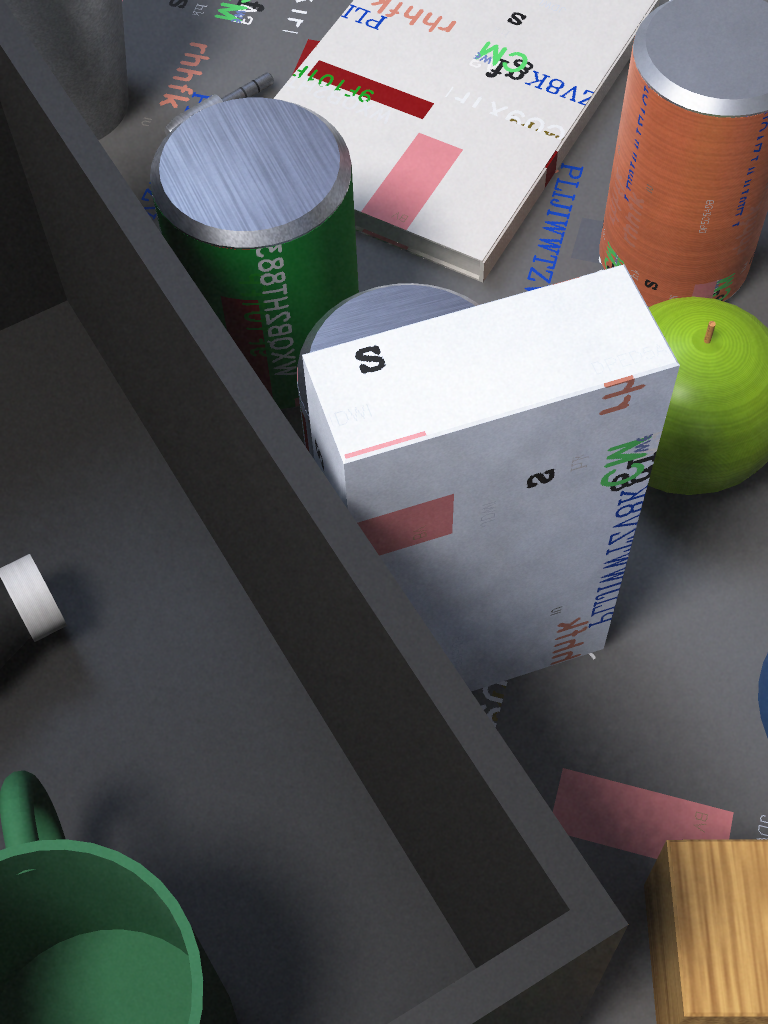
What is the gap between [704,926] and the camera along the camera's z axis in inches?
16.94

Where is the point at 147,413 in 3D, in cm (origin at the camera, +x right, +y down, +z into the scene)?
(-9.4, -3.9, 56.1)

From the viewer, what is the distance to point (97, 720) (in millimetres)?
522

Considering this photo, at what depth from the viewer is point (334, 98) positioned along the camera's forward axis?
26.21 inches

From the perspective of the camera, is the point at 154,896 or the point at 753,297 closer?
the point at 154,896

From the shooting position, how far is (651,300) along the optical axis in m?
0.608

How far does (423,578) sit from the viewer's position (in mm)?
436

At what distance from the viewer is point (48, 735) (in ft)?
1.704

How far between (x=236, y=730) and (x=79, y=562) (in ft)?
0.316

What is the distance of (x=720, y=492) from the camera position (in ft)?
1.868

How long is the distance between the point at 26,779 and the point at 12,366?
229 mm

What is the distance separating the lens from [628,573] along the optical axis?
21.72 inches

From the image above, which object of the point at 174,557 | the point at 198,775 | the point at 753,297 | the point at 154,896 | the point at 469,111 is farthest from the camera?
the point at 469,111

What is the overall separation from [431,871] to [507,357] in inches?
7.09

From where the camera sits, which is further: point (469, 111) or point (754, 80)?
point (469, 111)

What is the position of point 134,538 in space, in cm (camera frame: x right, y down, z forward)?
(-9.9, 1.0, 56.1)

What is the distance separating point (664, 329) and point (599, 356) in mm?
155

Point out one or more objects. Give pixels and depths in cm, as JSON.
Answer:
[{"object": "mug", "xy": [91, 930], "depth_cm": 47.8}, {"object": "can", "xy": [261, 224], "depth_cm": 50.1}]
